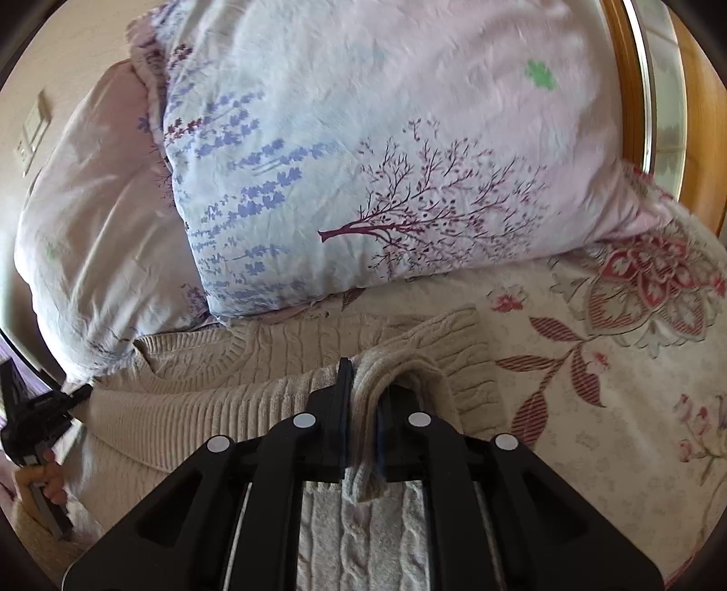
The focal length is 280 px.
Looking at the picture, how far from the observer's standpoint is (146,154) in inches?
7.27

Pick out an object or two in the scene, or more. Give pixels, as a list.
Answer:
- ribbed band (191, 409)

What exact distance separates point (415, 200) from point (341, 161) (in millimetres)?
48

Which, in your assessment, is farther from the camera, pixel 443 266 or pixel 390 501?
pixel 443 266

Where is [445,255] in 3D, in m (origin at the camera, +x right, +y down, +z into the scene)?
(0.052, -0.025, 0.168)

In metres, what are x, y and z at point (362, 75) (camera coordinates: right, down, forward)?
(0.000, -0.127, 0.124)

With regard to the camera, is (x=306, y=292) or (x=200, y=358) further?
(x=200, y=358)

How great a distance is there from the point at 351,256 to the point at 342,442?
0.124 metres

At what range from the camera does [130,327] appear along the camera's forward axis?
0.248m

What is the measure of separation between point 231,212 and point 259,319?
0.307ft

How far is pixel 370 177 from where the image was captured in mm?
148

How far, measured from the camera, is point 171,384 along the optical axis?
8.75 inches

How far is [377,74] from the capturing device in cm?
12.2

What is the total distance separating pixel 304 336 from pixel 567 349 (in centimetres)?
17.6

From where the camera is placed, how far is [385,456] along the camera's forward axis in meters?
0.067

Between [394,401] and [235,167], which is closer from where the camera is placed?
[394,401]

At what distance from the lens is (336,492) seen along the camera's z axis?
10.3 centimetres

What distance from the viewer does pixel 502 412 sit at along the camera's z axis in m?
0.115
